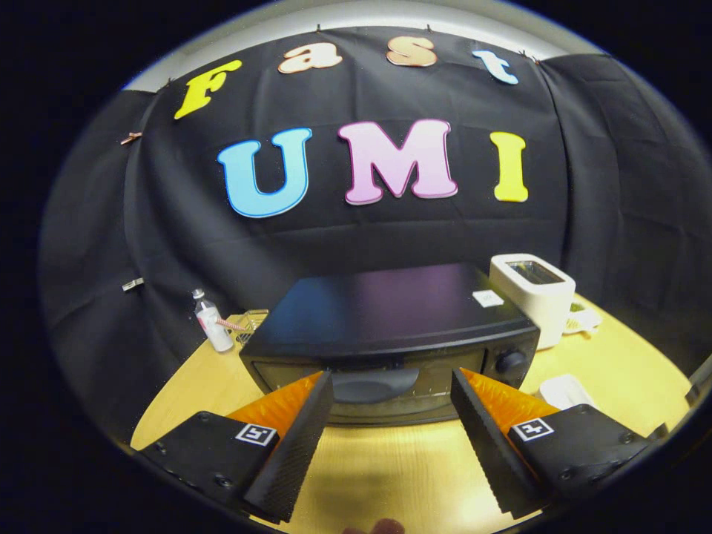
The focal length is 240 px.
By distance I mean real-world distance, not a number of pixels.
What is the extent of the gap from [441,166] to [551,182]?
0.505m

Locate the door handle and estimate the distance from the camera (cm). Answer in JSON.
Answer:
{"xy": [374, 384], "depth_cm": 19.9}

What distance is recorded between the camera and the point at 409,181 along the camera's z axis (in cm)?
69.6

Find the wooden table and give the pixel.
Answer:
(380,467)

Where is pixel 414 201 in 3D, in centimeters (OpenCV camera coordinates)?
(17.5, -23.5, 71.1)

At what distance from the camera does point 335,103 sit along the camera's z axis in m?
0.616

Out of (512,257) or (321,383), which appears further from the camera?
(512,257)

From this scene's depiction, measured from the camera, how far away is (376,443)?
0.806 ft

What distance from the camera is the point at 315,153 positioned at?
2.186ft

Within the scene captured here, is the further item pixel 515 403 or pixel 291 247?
pixel 291 247

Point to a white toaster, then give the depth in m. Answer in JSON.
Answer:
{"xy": [535, 293], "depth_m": 0.314}

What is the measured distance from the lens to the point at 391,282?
1.196 feet

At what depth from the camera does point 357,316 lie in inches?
10.79

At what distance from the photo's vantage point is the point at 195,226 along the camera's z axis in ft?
2.316

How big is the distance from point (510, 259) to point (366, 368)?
0.439 m

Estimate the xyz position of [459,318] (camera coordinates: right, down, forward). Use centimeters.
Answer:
(10.6, 6.1, 23.0)

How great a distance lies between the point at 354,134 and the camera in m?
0.650

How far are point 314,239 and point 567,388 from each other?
29.57 inches

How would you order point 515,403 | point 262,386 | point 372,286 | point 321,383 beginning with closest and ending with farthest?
point 515,403, point 321,383, point 262,386, point 372,286

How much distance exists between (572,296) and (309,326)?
43.9cm

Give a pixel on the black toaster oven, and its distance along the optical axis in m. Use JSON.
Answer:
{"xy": [387, 325], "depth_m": 0.243}
